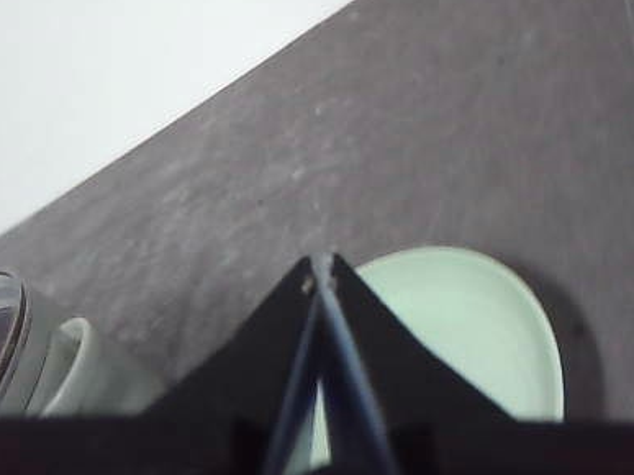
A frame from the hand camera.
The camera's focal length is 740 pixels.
Lining up the fingers on the plate at (472, 323) means moving them 75 mm to the right and 146 mm down.
The forward offset of the plate at (472, 323) from the gripper's fingertips along the gripper's axis is 187 mm.
